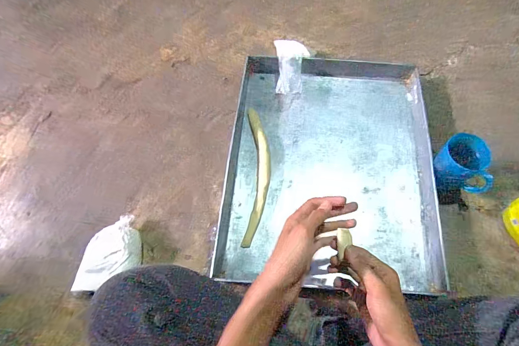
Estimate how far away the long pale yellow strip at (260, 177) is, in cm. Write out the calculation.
Edge pixels: (254, 110), (248, 248)
Physical span ≈ 29.5 cm
Apparent span = √((254 − 248)² + (248 − 110)²) = 138 px
Focal length ≈ 290 px
Distance from the camera = focal length × physical span ÷ apparent span = 290 × 29.5 ÷ 138 = 62.0 cm
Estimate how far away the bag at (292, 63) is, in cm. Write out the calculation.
Edge pixels: (291, 40), (291, 93)
Physical span ≈ 12.9 cm
Apparent span = 93 − 40 = 53 px
Distance from the camera = focal length × physical span ÷ apparent span = 290 × 12.9 ÷ 53 = 70.6 cm
